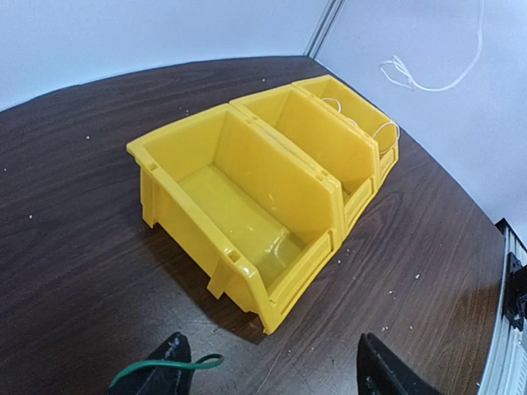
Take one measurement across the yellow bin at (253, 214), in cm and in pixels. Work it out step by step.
True span ~ 12.7 cm
Opposite edges: (188, 253), (274, 142)
Span in pixels = sqrt((274 - 188)**2 + (253 - 142)**2) = 140 px
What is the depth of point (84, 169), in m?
0.254
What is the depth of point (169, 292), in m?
0.216
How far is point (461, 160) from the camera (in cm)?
56.4
